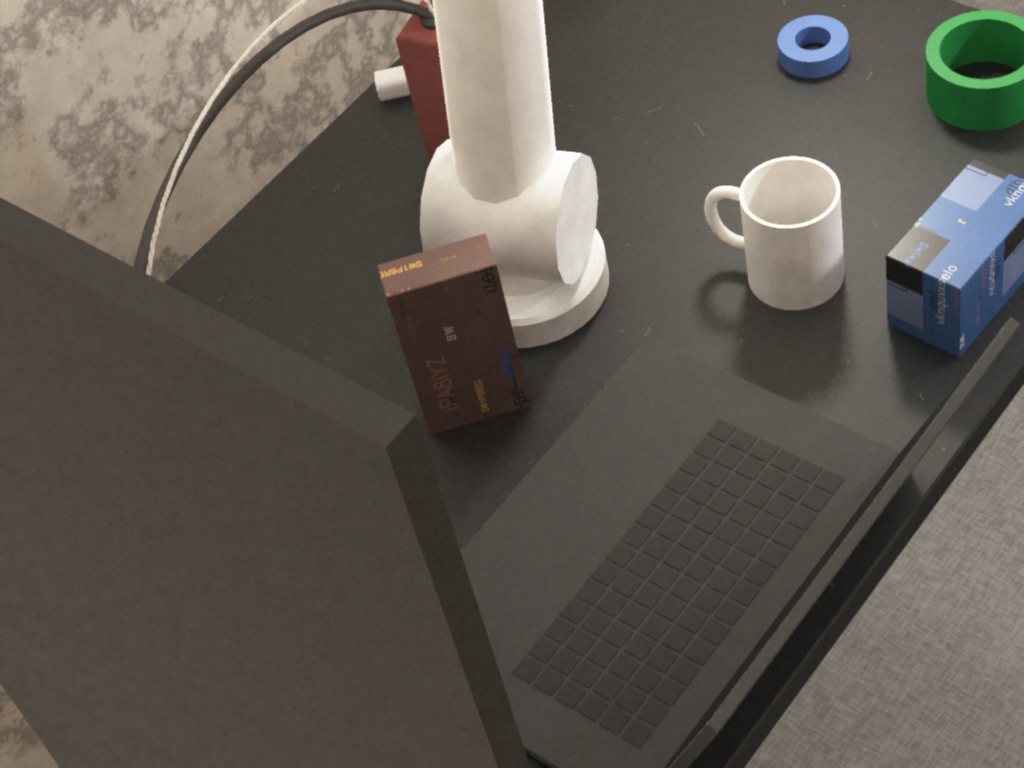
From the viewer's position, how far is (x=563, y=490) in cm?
147.3

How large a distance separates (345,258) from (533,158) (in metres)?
0.260

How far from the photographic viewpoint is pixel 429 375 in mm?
1491

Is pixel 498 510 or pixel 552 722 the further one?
pixel 498 510

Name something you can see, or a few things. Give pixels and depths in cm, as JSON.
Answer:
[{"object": "box", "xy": [959, 259], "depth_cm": 146.4}]

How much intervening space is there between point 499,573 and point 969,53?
650 mm

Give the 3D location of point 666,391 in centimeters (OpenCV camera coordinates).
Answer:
(12.0, 0.6, 151.7)

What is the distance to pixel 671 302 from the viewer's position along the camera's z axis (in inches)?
62.63

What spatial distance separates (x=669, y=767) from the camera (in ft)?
3.928

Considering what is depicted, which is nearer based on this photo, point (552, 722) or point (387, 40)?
point (552, 722)

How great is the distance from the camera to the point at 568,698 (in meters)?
1.356

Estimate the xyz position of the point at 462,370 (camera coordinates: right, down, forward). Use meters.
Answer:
(-0.038, -0.010, 1.496)

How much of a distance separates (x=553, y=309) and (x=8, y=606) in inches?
19.03

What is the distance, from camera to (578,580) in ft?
4.654

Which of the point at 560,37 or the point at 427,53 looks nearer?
the point at 427,53

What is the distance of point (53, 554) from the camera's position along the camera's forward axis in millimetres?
1287

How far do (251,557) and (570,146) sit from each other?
0.793 meters

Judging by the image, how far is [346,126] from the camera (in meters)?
1.793
